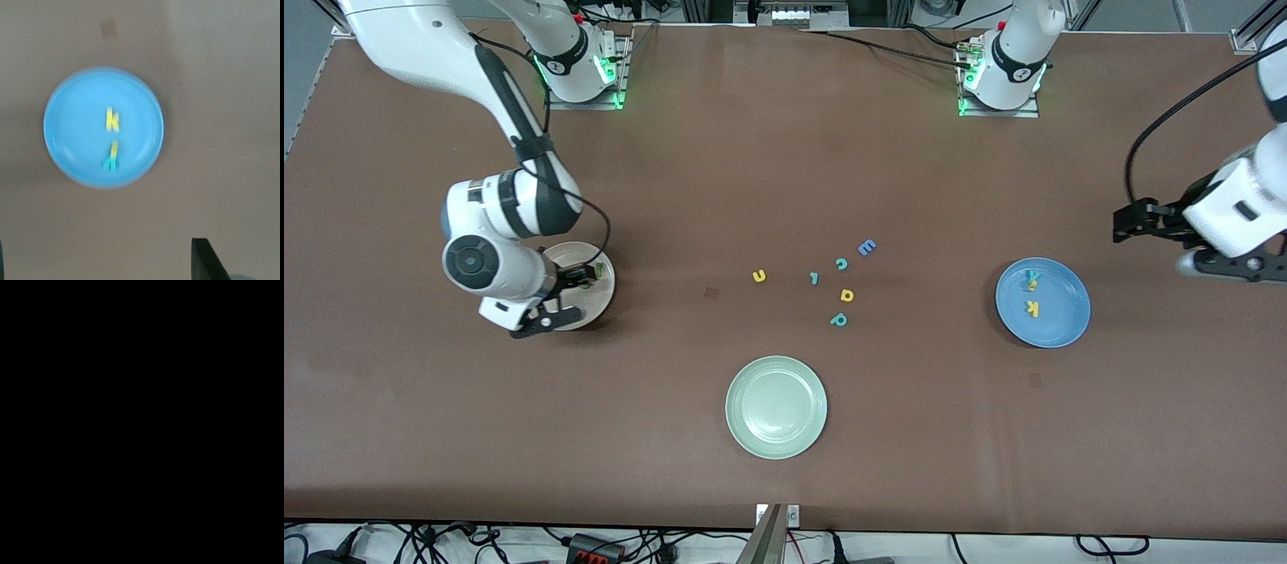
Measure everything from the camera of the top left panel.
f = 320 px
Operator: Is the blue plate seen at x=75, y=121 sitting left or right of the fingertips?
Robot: Left
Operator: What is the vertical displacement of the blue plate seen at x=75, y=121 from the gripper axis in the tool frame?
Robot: Up by 3.4 centimeters
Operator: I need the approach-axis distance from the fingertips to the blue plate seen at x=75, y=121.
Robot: 38.4 centimeters
